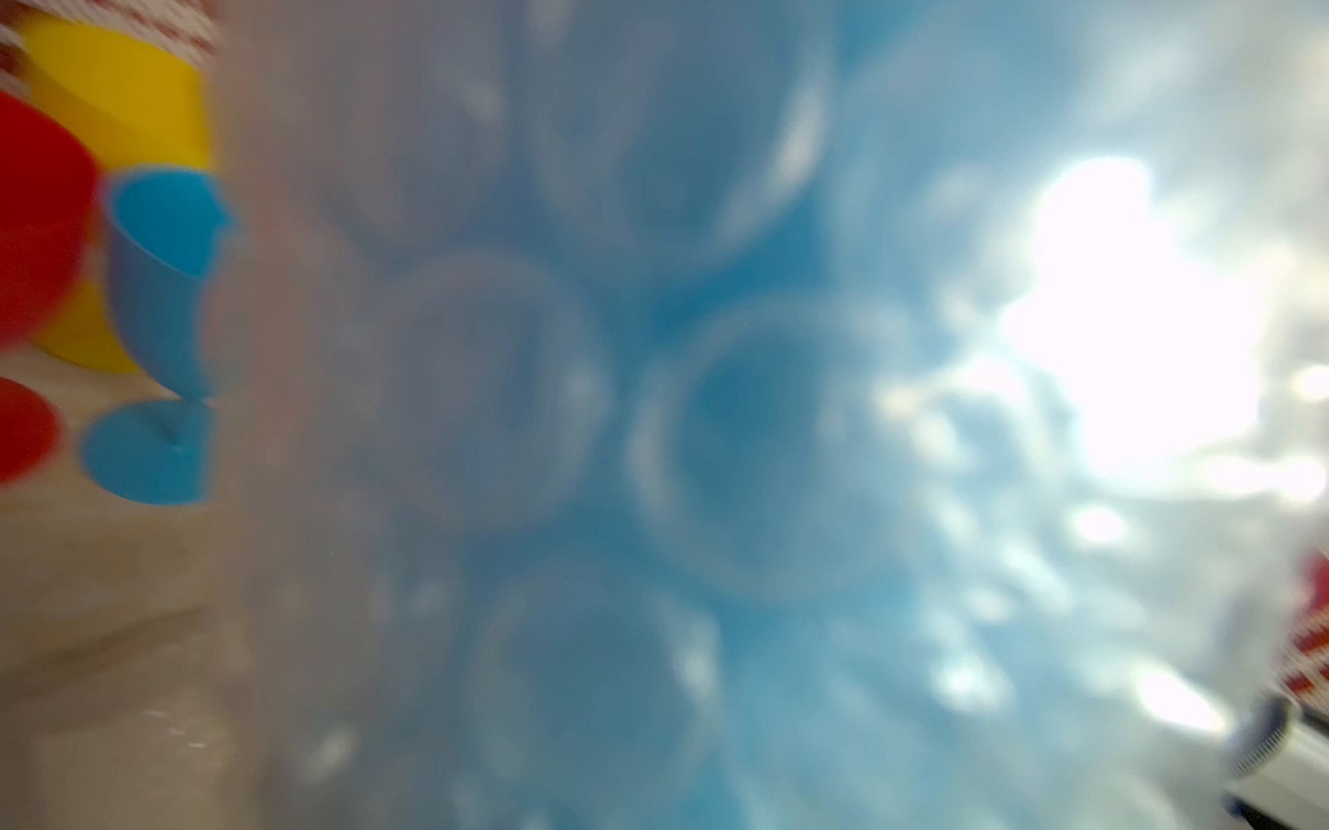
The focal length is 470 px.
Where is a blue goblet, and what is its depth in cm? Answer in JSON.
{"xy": [145, 445], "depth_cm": 28.3}
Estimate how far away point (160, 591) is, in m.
0.25
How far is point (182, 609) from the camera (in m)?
0.26
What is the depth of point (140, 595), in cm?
24.7
